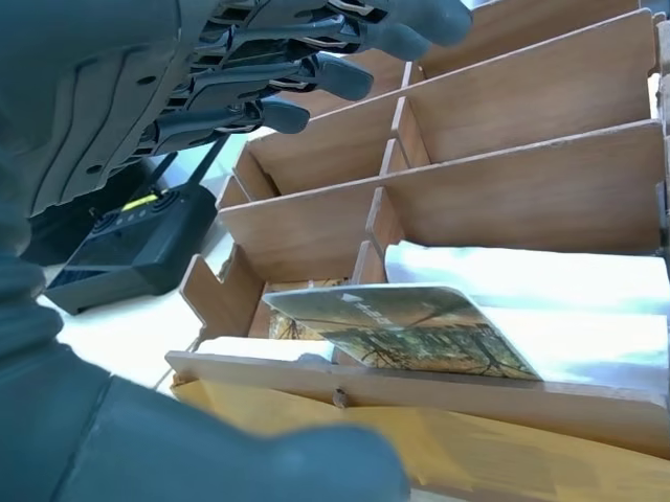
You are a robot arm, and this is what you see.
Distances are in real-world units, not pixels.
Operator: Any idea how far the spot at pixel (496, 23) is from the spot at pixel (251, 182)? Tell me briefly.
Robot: About 14.8 centimetres, straight-line.
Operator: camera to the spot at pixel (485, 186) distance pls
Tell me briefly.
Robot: Close to 17.6 centimetres.
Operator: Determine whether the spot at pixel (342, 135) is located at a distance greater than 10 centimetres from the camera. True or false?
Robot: true
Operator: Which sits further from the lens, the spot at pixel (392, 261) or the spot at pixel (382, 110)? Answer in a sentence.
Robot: The spot at pixel (382, 110), it's more distant.
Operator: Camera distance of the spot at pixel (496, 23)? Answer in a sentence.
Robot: I'd say 20.1 centimetres.
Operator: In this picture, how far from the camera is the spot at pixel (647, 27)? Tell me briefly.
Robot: 15.9 centimetres or so.
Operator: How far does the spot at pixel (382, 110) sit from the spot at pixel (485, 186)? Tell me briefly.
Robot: roughly 6.9 centimetres
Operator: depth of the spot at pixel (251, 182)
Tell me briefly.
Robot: Maybe 26.0 centimetres.
